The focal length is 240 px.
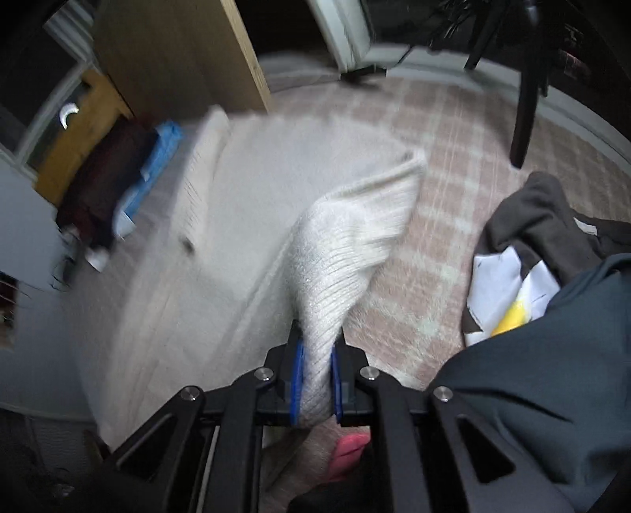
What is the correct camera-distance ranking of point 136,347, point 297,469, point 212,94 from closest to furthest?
point 297,469
point 136,347
point 212,94

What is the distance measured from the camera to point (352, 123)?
200 mm

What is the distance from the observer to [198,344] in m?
0.176

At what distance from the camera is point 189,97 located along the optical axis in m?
0.306

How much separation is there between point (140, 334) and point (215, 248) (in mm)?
137

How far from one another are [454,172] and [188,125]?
0.421m

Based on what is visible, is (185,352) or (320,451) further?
(185,352)

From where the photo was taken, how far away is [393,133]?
0.180 meters

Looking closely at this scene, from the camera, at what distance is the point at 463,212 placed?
0.459 ft

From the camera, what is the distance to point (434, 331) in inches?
4.90

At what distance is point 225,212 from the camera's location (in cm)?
21.3

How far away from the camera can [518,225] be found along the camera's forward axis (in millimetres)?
116

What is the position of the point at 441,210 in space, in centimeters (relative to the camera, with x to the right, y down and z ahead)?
(8.4, -3.5, 14.6)

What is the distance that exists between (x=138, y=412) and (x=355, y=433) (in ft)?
0.775

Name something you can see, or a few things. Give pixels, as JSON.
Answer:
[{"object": "chair leg", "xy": [524, 118]}, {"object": "wooden panel", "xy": [177, 51]}]

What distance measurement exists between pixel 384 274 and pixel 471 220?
7.1cm

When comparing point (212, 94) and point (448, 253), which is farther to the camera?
point (212, 94)

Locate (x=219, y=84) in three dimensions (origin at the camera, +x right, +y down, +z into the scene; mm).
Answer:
(-142, -261, 265)
